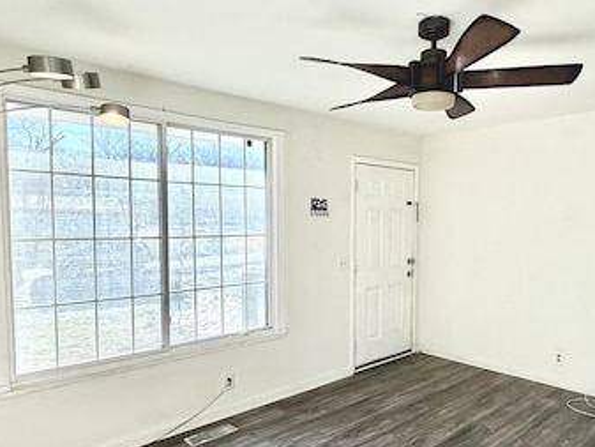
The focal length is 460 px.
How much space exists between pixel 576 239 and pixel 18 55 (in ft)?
13.9

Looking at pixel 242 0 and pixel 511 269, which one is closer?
pixel 242 0

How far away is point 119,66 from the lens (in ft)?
10.3

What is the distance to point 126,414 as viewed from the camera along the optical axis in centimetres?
313

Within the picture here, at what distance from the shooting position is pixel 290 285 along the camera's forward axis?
3.96 m

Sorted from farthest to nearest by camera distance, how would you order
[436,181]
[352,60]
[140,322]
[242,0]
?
[436,181] → [140,322] → [352,60] → [242,0]

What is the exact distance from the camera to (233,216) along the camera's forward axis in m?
3.72

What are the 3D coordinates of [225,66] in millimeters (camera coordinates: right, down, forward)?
(-415, -960, 2989)

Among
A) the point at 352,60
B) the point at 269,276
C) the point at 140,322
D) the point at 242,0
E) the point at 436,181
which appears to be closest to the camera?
the point at 242,0

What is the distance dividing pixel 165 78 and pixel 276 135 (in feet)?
3.06

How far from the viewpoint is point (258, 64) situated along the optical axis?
9.56 feet

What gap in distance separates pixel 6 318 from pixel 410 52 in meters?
2.71

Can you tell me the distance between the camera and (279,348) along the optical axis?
12.7 feet

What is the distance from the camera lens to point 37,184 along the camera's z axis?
9.62ft

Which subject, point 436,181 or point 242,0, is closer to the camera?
point 242,0

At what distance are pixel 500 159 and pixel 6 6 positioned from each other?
3.87 meters

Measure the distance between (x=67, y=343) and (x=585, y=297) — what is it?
3.99 m

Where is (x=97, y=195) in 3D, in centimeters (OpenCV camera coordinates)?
(-122, -16, 311)

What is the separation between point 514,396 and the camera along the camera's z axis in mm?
3665

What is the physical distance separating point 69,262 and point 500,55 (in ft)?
9.35

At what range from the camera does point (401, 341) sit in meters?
4.93

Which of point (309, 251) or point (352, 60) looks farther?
point (309, 251)

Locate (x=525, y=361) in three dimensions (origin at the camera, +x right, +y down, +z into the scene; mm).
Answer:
(2224, 1340, 4089)
